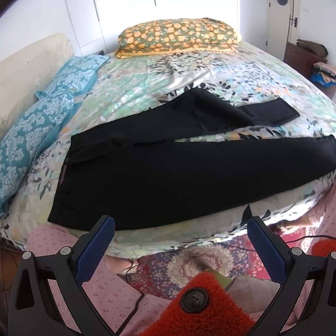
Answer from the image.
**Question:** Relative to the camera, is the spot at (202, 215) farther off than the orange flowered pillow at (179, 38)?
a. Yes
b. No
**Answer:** b. No

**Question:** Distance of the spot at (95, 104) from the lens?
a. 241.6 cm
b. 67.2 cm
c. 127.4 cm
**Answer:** b. 67.2 cm

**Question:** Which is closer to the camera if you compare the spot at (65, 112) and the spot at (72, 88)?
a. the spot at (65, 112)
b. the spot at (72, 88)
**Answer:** a. the spot at (65, 112)

